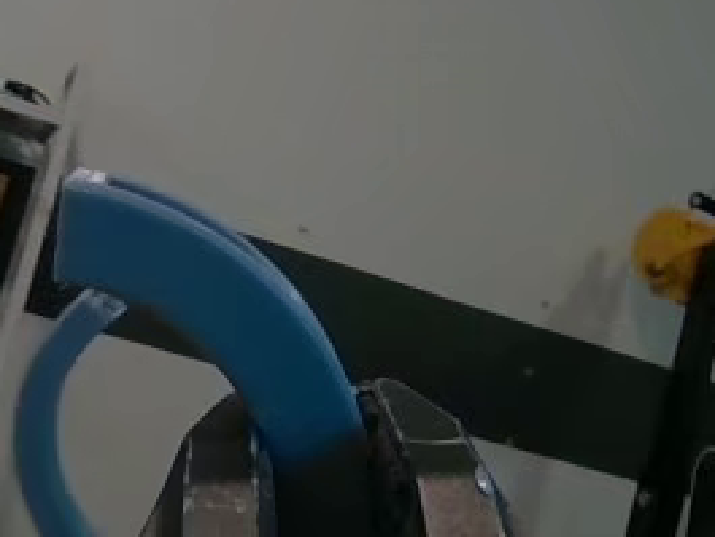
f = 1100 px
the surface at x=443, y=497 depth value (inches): 3
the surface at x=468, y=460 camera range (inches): 4
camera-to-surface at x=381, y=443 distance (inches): 4
